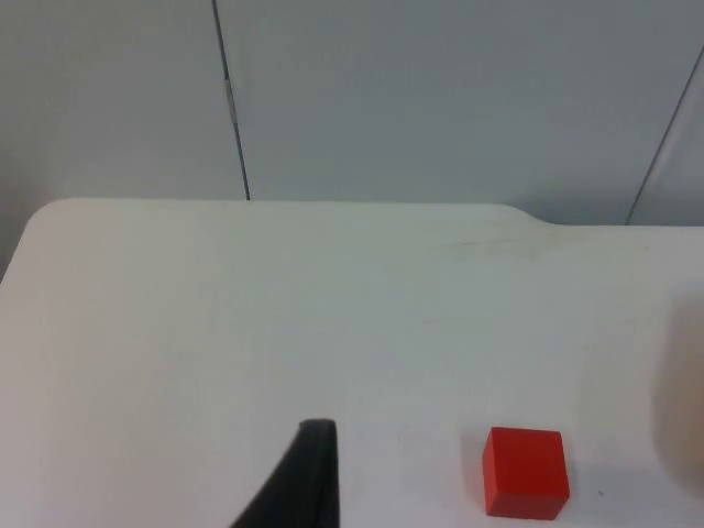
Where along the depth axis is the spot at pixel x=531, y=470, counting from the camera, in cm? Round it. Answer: 47
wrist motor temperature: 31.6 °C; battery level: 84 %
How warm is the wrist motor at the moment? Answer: The wrist motor is at 31.6 °C.
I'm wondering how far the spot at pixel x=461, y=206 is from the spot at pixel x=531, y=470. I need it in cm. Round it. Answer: 32
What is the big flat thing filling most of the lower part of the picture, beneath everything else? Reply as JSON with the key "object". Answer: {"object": "table"}
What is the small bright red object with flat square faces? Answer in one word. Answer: Cube
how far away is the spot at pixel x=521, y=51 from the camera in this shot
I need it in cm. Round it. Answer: 57
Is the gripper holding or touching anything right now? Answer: No, the gripper doesn't appear to be holding or touching anything.
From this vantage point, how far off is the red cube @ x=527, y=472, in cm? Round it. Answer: 47
